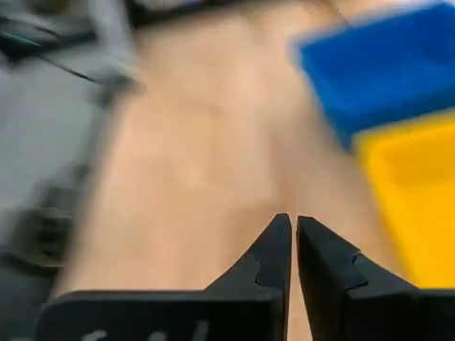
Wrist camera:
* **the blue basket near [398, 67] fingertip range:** 292 mm
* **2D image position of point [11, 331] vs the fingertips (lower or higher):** lower
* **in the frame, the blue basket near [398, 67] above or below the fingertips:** above
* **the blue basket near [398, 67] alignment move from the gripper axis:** right by 132 mm, up by 46 mm
